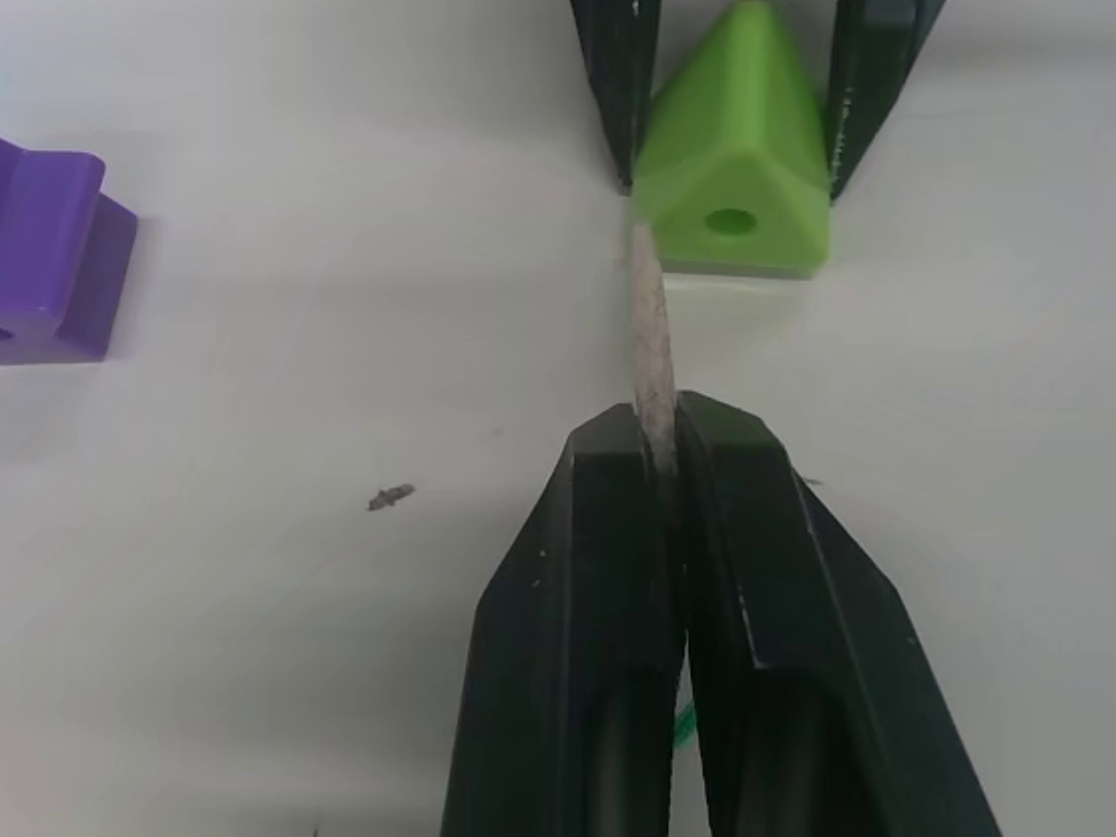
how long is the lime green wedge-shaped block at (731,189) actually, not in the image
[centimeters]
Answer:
3.9
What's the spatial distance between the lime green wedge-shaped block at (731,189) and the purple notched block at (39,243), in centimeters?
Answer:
10.3
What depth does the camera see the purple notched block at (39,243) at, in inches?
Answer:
4.7
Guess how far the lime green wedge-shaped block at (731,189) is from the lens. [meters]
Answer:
0.110
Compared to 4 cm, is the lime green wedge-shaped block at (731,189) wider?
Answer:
No.
